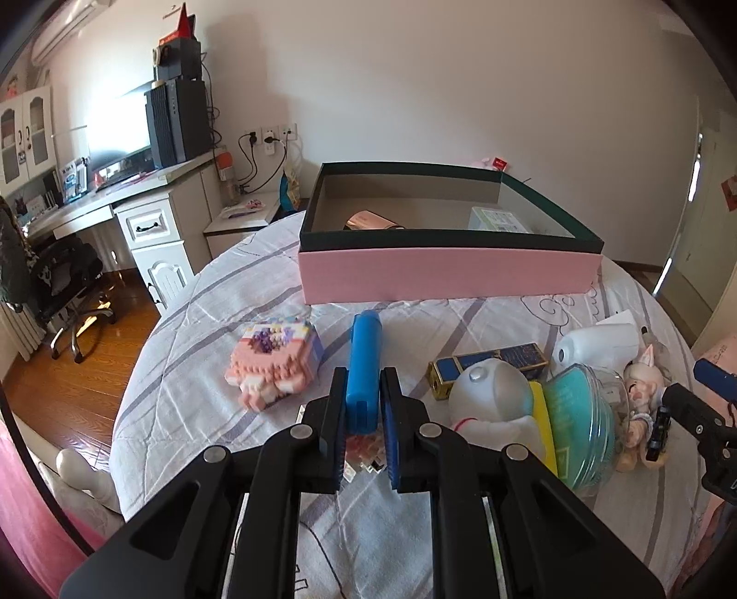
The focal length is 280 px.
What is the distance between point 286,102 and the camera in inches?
40.98

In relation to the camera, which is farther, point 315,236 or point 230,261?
point 230,261

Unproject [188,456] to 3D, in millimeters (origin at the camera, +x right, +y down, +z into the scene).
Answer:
(-92, 82, 113)

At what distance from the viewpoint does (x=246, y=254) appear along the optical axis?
0.277 m

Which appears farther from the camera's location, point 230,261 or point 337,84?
point 337,84

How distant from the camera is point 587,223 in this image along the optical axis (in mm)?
1474

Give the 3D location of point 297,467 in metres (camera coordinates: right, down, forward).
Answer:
(-0.017, 0.043, 0.064)

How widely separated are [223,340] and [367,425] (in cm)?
12.9

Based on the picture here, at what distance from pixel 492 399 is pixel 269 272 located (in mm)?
210

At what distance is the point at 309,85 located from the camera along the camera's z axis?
99.8 centimetres

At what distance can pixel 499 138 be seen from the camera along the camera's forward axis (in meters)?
1.178

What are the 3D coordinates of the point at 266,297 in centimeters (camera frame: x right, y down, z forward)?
(-7.6, -0.4, 21.9)

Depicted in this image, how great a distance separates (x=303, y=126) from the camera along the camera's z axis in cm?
112.4

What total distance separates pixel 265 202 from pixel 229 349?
1158mm

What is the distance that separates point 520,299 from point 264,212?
1.080 meters

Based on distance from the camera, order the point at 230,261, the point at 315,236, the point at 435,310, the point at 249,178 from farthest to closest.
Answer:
the point at 249,178
the point at 230,261
the point at 435,310
the point at 315,236

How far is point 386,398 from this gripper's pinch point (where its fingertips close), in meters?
0.033

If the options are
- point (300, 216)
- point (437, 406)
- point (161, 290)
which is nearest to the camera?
point (437, 406)

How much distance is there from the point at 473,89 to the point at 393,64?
41.1 cm

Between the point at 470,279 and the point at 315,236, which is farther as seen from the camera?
the point at 470,279

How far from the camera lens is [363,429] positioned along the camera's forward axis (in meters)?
0.099

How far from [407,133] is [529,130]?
70.9cm

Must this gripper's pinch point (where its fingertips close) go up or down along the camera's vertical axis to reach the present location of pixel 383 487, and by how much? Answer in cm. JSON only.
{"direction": "down", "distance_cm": 5.0}

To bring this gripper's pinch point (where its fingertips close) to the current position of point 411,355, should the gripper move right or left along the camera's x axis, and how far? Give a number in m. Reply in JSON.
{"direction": "right", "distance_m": 0.032}

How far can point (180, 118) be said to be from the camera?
0.757 meters

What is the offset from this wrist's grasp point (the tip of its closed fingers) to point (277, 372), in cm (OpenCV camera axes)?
(-4.5, 0.2, 1.2)

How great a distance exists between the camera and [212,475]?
0.177 ft
